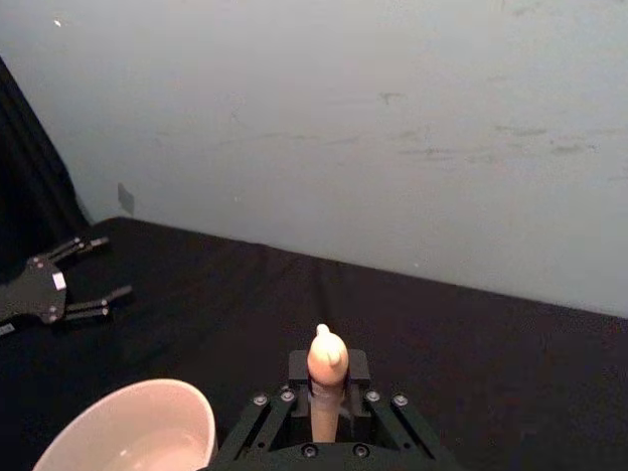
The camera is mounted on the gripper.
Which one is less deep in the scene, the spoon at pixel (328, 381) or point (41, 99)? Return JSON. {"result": "spoon at pixel (328, 381)"}
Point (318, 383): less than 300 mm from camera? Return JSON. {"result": true}
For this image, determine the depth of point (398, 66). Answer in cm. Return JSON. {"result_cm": 37.9}
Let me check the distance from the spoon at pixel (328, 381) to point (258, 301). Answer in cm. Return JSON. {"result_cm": 36.6}
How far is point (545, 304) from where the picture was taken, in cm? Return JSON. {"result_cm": 40.9}
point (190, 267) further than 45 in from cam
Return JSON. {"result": false}
